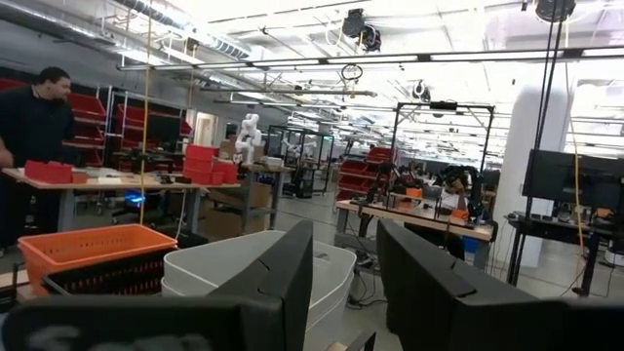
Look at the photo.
If the image were rotated 180 degrees, which side would the black basket at (129, 276) be on, right or left?
right
For someone looking through this camera's viewfinder, is the black basket at (129, 276) on their right or left?
left
